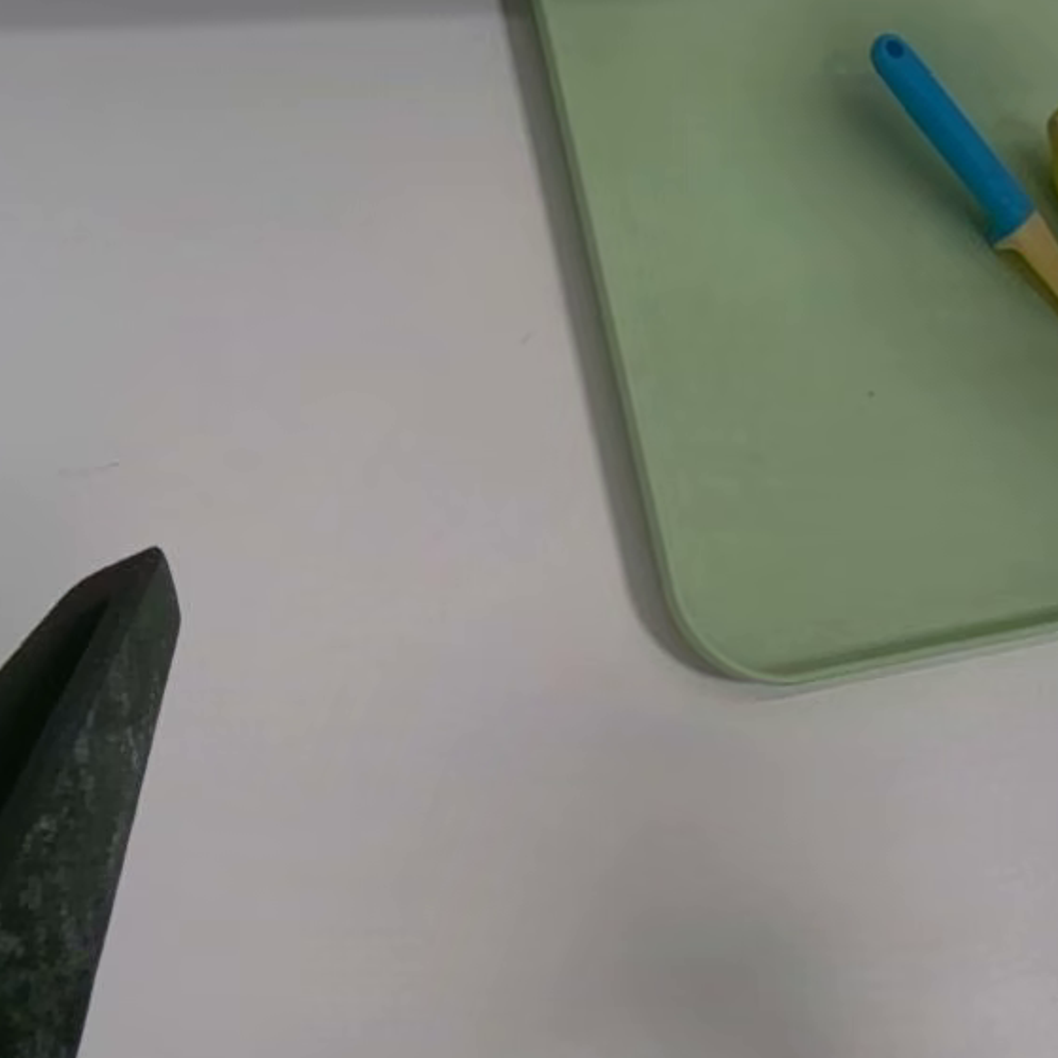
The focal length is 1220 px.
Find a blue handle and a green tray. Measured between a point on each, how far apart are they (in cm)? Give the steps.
Blue handle: pixel (898, 63), depth ≈ 38.9 cm
Green tray: pixel (898, 488), depth ≈ 38.6 cm
Offset across the image ≈ 13.7 cm
Depth offset = 38.9 − 38.6 = 0.3 cm
Distance = √(offset across the image² + depth offset²) = √(13.7² + 0.3²) = 13.7 cm
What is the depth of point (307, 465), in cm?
34.0
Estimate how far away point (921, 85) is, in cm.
39.0
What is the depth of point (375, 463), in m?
0.346
